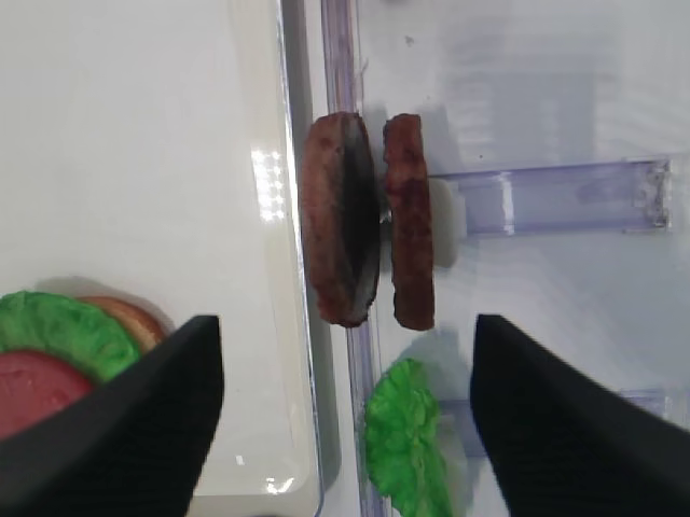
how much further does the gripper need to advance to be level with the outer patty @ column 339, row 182 Roughly 0.085 meters ahead of the tips.
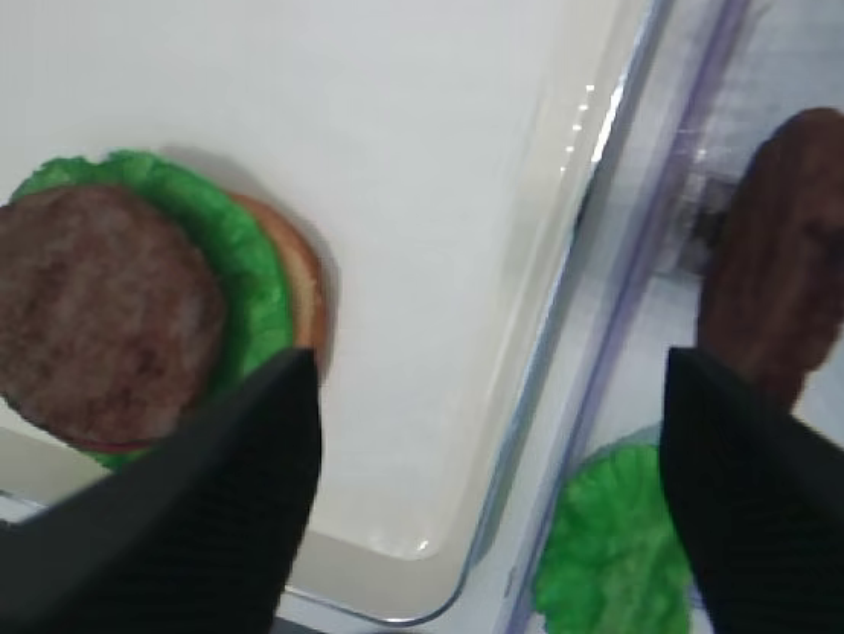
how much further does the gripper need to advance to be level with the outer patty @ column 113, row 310 Roughly 0.119 meters ahead of the tips.
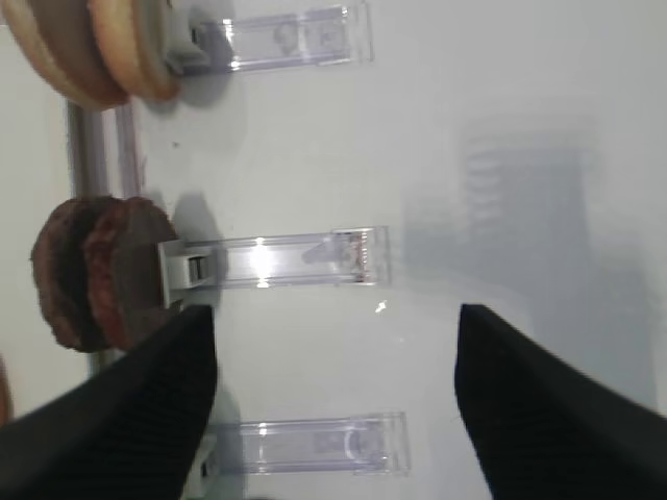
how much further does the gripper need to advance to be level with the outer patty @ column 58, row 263 Roughly 0.138 meters ahead of the tips.
